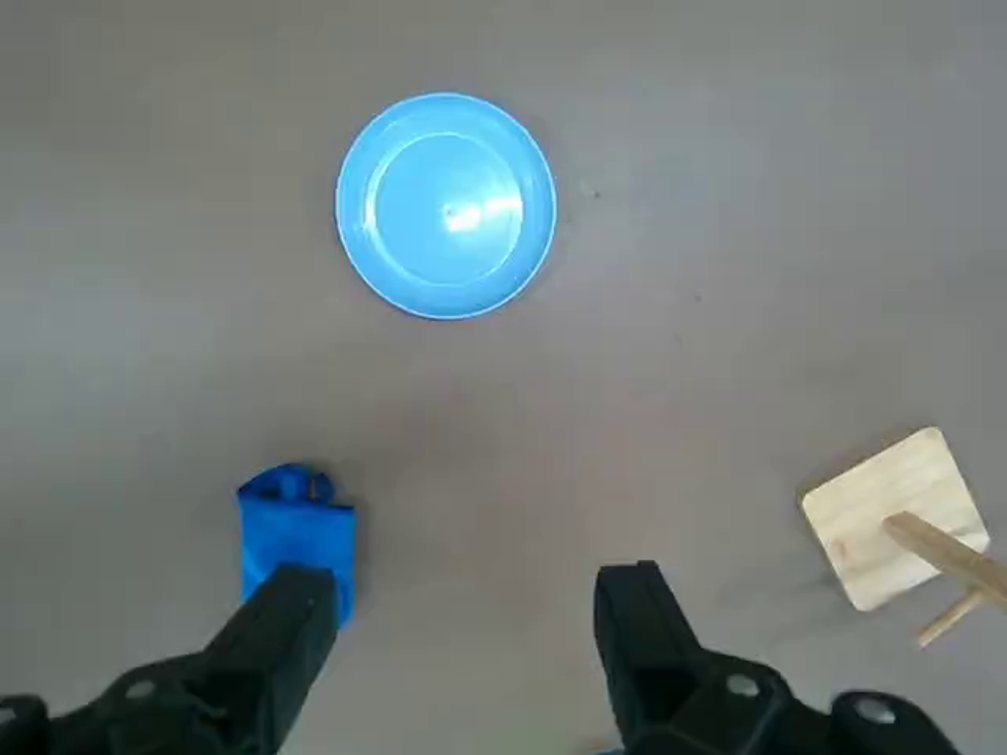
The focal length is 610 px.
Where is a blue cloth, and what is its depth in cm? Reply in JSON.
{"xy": [293, 537], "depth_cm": 58.5}
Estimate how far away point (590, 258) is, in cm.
58.5
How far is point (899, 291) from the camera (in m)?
0.600
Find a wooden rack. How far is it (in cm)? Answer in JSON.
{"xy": [900, 543], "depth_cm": 62.1}
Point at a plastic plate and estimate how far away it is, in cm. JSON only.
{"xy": [444, 205], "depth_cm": 56.4}
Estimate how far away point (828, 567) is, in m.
0.656
